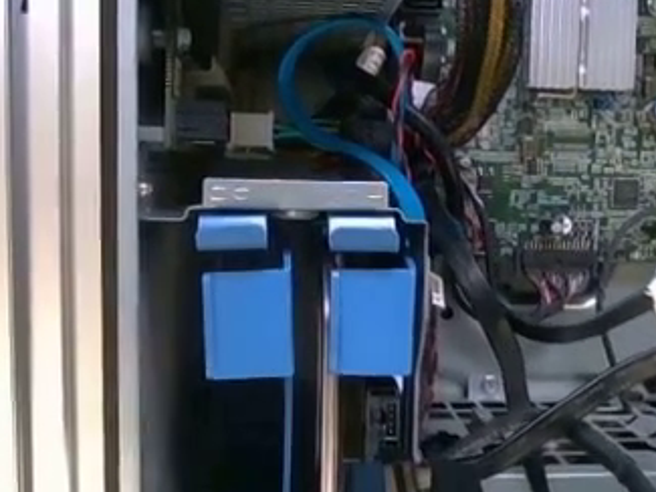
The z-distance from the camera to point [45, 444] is 351 mm.
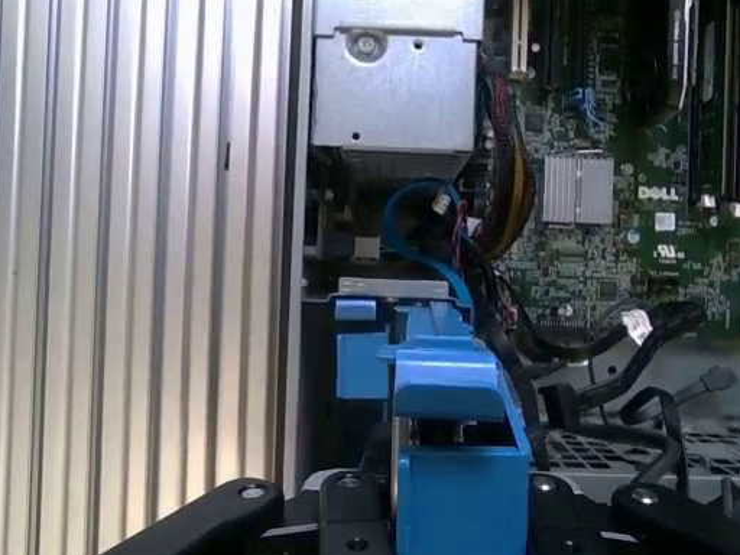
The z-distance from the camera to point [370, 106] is 219 mm.
